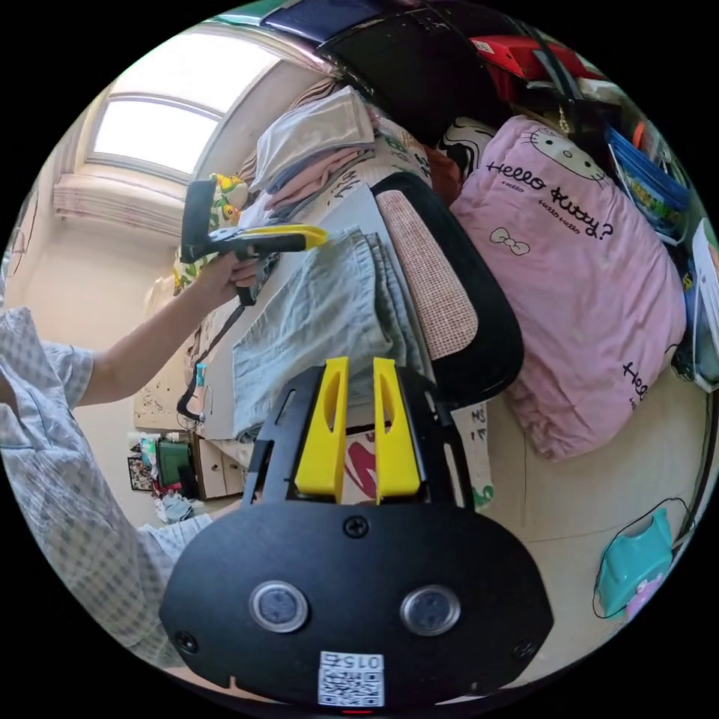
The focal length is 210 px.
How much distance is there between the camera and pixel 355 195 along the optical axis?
1.061 ft

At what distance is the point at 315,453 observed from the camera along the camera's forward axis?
0.069m

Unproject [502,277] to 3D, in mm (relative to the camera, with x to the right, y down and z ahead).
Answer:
(305, -183, 361)

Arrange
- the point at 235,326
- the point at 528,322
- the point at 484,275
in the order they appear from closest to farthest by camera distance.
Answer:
the point at 484,275 → the point at 528,322 → the point at 235,326

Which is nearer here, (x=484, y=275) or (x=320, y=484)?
(x=320, y=484)

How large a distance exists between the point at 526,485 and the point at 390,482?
2.158ft

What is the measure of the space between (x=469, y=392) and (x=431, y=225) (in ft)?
0.742

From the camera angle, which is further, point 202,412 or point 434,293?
point 202,412

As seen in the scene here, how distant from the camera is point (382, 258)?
0.246 m

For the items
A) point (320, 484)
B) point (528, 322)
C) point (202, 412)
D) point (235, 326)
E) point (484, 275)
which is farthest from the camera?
point (202, 412)

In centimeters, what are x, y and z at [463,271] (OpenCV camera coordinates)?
(12.6, -11.0, 21.8)

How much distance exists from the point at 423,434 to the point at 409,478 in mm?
19

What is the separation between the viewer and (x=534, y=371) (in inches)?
13.79

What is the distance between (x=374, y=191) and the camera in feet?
1.000

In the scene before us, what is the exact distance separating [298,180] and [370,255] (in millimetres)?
424

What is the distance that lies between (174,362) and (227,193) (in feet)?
4.849

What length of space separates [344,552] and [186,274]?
176.2 cm

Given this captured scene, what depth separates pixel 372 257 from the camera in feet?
0.796

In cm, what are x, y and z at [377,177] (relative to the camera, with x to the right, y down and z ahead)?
(3.8, -36.3, 31.3)

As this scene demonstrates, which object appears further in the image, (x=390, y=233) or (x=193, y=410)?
(x=193, y=410)

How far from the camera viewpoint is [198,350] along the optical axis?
1377 mm

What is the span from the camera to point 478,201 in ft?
1.236

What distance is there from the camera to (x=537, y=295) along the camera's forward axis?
321 mm
